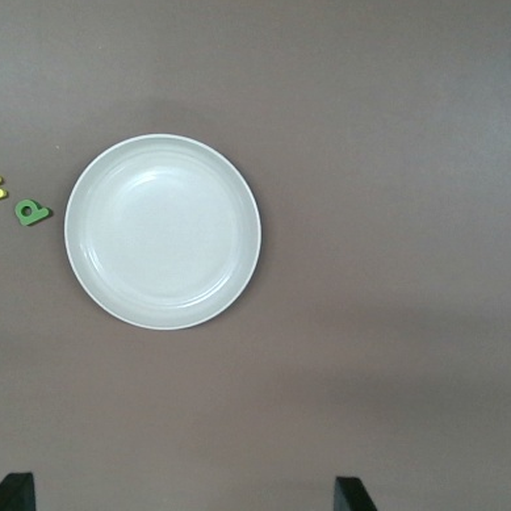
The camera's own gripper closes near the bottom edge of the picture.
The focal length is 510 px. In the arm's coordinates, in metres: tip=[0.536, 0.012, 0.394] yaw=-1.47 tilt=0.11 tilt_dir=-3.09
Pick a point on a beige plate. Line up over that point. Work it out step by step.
Beige plate: pixel (164, 231)
Going straight down, the gripper lands at: (210, 277)
Error right in the picture ≈ -0.047 m
Error up in the picture ≈ 0.049 m
Picture right, in the arm's axes = (cos(yaw), sin(yaw)) = (cos(-1.47), sin(-1.47)) = (0.101, -0.995)
Picture up, in the arm's axes = (-sin(yaw), cos(yaw)) = (0.995, 0.101)
Move = error right * picture right + error up * picture up = -0.047 * (0.101, -0.995) + 0.049 * (0.995, 0.101) = (0.044, 0.052) m
New position = tip + move = (0.536, 0.012) + (0.044, 0.052) = (0.580, 0.064) m
Distance to move = sqrt(0.044^2 + 0.052^2) = 0.068 m
Lined up before the move (within 0.02 m)? 0.068 >= 0.02, so no
